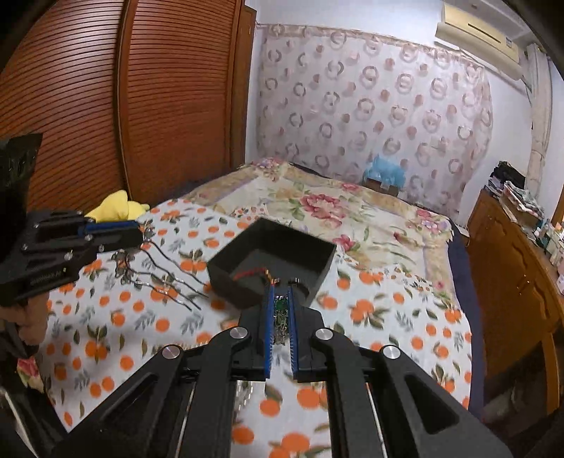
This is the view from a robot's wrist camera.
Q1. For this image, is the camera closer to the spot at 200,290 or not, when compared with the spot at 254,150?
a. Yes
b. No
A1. a

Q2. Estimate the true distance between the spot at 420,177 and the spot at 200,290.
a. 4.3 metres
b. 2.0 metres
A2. b

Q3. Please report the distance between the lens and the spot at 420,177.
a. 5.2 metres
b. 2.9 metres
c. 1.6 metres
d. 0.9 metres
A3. c

